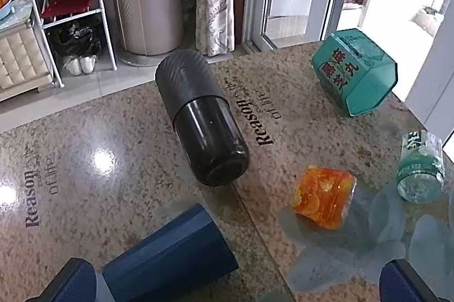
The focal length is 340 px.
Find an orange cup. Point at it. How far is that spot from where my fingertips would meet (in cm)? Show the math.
Where the fingertips would meet: pixel (242, 253), depth ≈ 13.1 cm
Orange cup: pixel (322, 196), depth ≈ 34.2 cm
Ahead = object depth - fingertip depth = 34.2 - 13.1 = 21.1 cm
Right of the fingertips ≈ 8.2 cm
Down from the fingertips ≈ -0.3 cm
Distance = √(ahead² + right² + down²) = √(21.1² + 8.2² + (-0.3)²) = 22.6 cm
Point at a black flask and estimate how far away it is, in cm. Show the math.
Location: (202, 123)
Edge pixels: (173, 131), (229, 105)
Span in the image = √((229 - 173)² + (131 - 105)²) = 62 px
Actual span ≈ 7.3 cm
Distance from the camera = focal length × actual span / span in the image = 340 × 7.3 / 62 = 40.0 cm
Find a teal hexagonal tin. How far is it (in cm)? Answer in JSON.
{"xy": [355, 78], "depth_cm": 43.3}
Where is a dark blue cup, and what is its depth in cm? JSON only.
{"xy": [169, 265], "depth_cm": 28.6}
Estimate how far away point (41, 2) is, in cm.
133.2
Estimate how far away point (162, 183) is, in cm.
40.6
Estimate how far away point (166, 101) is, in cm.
42.7
